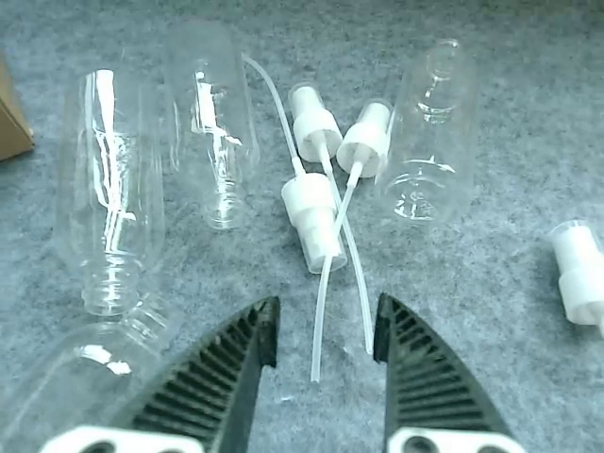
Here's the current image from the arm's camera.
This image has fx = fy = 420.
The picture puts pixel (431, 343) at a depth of 10.9cm.
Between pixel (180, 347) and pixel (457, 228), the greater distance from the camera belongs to pixel (457, 228).
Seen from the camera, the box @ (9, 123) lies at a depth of 20.0cm.
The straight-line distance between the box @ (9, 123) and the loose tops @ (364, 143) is 16.7cm.
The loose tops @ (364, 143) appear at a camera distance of 20.1cm.
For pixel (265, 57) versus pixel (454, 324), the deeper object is pixel (265, 57).
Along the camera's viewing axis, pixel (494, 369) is 16.8cm out.
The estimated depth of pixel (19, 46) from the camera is 26.7cm.
